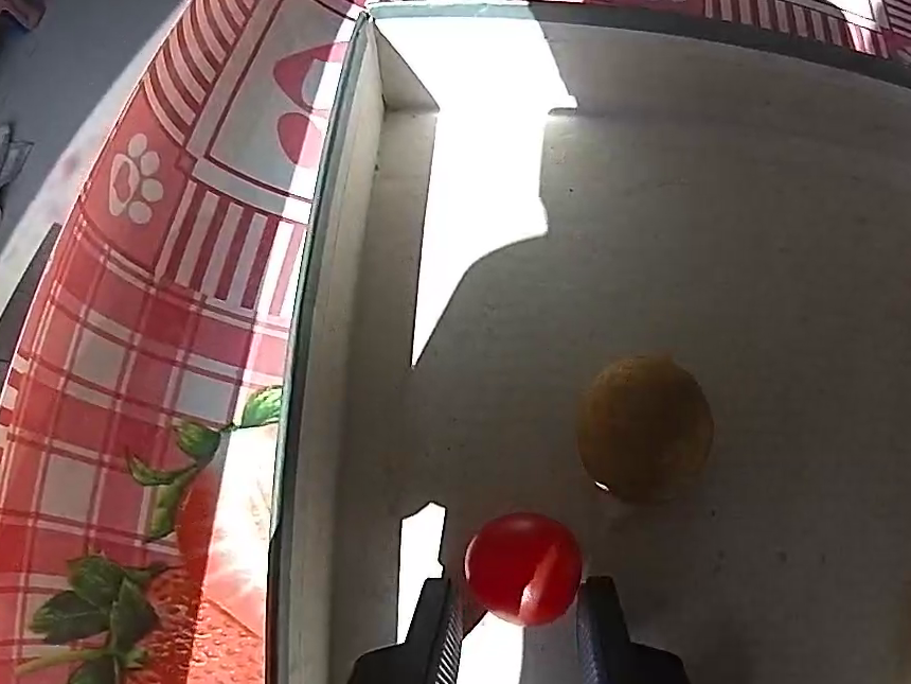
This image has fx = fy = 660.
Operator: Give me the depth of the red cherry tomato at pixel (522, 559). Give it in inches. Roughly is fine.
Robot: From where the picture was taken, the red cherry tomato at pixel (522, 559) is about 5 inches away.
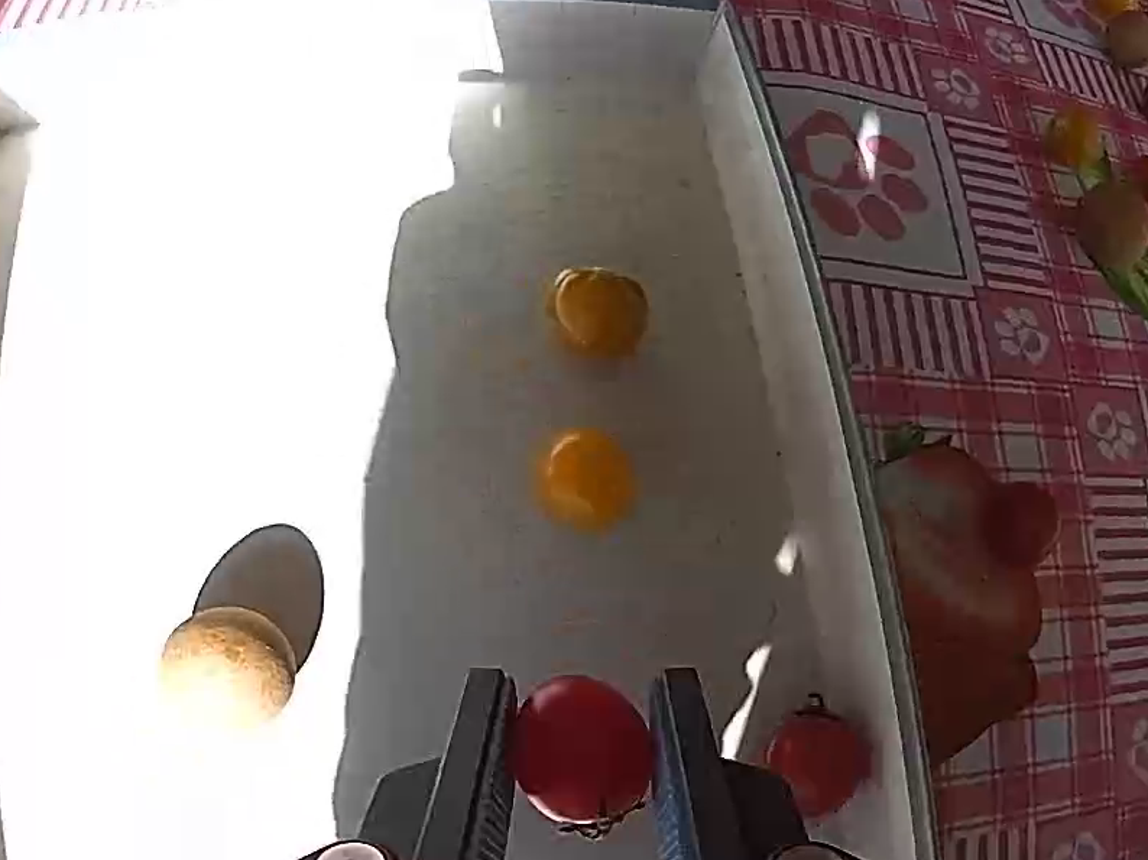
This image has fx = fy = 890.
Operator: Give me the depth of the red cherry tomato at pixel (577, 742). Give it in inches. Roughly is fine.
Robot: From where the picture was taken, the red cherry tomato at pixel (577, 742) is about 4 inches away.
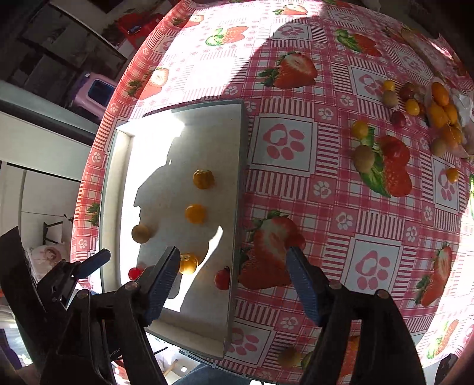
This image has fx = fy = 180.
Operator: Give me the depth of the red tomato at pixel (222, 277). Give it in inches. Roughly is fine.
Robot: From where the picture was taken, the red tomato at pixel (222, 277) is about 7 inches away.
